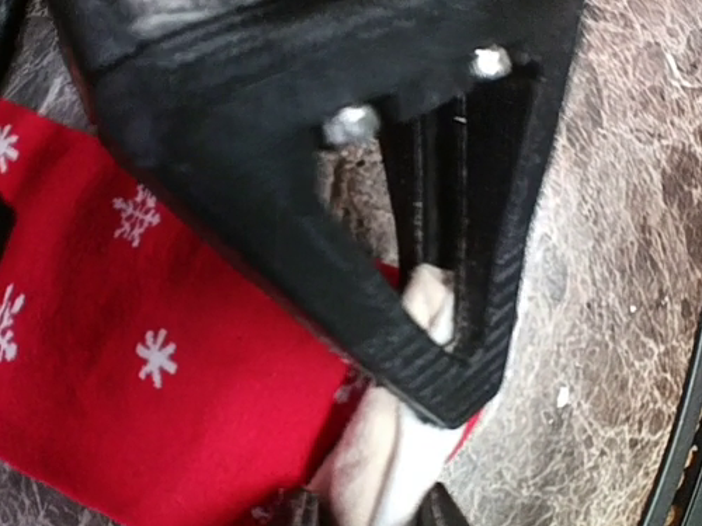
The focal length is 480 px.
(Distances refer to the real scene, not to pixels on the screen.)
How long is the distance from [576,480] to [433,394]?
2.63 inches

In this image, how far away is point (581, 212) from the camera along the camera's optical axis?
126 mm

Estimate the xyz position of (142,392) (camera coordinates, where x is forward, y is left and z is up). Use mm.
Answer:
(95, 45, -28)

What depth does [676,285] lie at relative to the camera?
0.125 m

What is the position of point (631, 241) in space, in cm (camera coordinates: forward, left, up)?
(12.6, -8.2, 0.6)

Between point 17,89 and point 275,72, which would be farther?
point 17,89

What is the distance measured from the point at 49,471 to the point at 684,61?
24.4cm

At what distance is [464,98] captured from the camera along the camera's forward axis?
6.6 cm

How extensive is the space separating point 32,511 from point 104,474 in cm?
3.1

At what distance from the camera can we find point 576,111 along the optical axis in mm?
133

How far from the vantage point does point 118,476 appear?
0.091m

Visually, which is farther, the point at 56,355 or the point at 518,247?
the point at 56,355

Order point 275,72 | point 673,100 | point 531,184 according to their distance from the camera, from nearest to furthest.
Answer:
point 275,72 < point 531,184 < point 673,100

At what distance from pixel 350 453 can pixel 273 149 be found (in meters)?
0.066

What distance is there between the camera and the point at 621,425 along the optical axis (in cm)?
11.4

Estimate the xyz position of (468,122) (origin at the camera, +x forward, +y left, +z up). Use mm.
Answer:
(67, -17, 20)

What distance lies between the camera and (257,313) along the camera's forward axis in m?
0.101

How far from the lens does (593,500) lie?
10.8 centimetres

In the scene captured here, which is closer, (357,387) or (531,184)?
(531,184)

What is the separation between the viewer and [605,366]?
0.383 feet

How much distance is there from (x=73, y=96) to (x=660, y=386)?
0.189 m

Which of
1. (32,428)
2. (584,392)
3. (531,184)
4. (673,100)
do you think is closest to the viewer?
(531,184)
